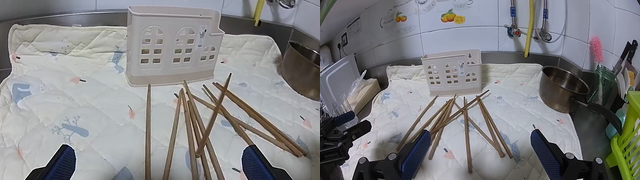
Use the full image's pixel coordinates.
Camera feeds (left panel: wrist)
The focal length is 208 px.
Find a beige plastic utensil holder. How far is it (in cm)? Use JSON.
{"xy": [174, 46], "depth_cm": 37.0}
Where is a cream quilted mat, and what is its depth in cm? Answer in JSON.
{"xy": [63, 113], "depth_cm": 31.0}
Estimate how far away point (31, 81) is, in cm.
35.4
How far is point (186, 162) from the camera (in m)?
0.263
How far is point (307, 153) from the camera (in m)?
0.276
